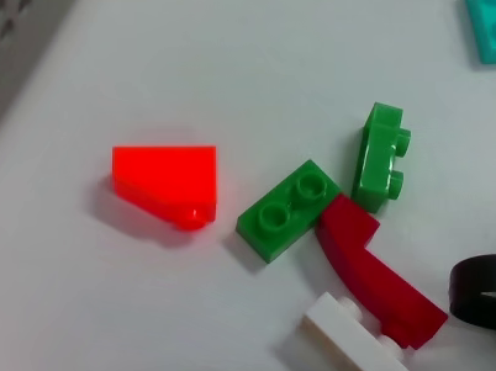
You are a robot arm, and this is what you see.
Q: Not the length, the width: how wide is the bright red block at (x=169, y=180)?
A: Maybe 22 mm.
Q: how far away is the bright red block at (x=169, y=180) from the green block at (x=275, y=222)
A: It comes to 34 mm.
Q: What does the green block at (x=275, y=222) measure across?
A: Roughly 17 mm.
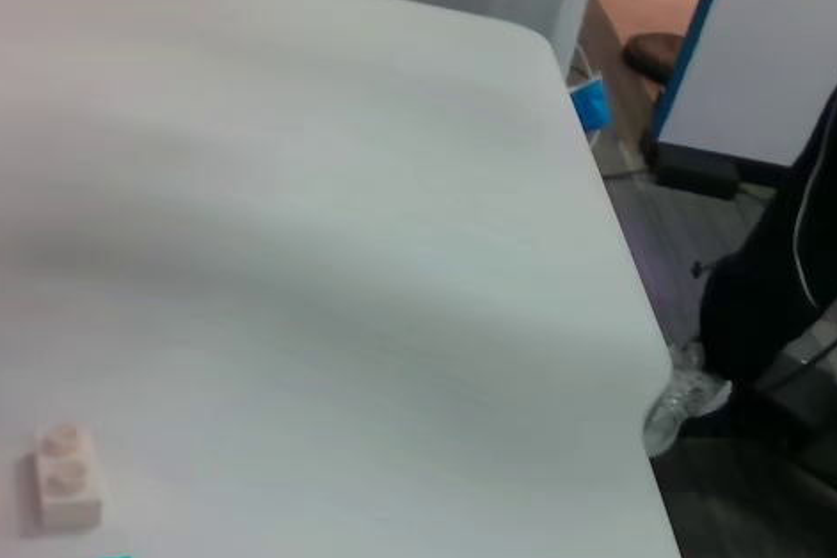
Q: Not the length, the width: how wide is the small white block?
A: Maybe 16 mm.
